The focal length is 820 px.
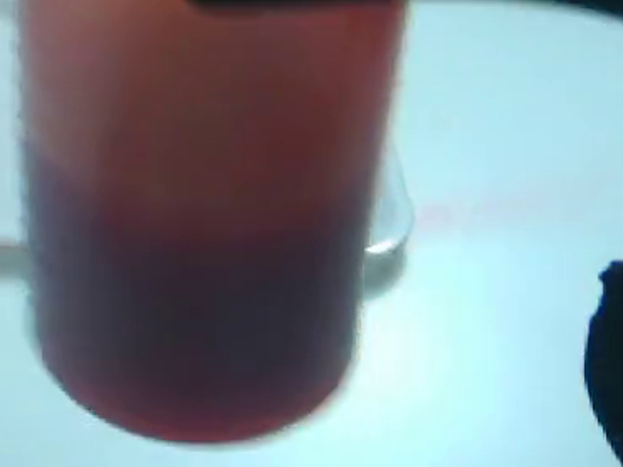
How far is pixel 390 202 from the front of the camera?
13.32 inches

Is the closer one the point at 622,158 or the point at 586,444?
the point at 586,444

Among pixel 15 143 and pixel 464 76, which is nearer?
pixel 15 143

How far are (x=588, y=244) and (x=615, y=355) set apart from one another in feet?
0.815

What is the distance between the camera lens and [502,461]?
0.258 m

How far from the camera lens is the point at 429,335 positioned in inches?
11.51

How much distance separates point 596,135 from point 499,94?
0.051m

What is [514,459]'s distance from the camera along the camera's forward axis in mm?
258

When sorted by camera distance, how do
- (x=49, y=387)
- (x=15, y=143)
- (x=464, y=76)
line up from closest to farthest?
(x=49, y=387) < (x=15, y=143) < (x=464, y=76)

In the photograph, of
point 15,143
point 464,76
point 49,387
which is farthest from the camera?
point 464,76

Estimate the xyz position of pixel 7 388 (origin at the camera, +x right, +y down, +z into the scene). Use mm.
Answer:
(-93, 47, 255)

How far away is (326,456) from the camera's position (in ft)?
0.827

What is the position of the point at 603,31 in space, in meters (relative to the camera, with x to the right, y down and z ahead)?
(0.179, -0.124, 0.512)

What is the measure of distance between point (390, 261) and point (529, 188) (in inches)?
3.44

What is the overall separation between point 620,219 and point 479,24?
0.604 feet

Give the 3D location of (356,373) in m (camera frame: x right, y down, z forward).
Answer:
(0.014, 0.045, 0.276)

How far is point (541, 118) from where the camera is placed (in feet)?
1.382

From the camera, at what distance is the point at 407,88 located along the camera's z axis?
43.0 cm

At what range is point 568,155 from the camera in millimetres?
396

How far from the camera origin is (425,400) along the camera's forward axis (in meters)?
0.271

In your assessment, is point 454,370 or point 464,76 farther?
point 464,76

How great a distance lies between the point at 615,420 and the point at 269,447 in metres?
0.157

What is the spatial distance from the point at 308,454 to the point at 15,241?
0.134 metres
